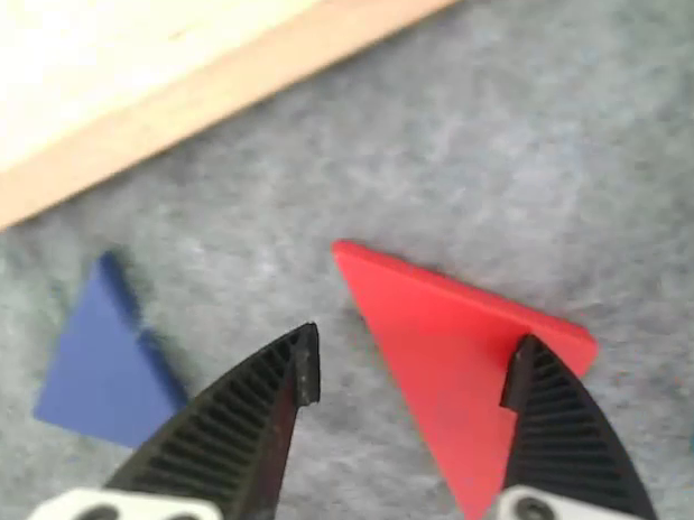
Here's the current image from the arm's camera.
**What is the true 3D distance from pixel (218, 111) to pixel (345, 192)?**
~34 millimeters

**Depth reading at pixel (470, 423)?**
~141 millimeters

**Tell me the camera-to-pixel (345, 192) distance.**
~120 millimeters

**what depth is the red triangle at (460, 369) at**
~133 millimeters

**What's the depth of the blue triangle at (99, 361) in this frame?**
~132 millimeters

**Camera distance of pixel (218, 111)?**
~107 millimeters

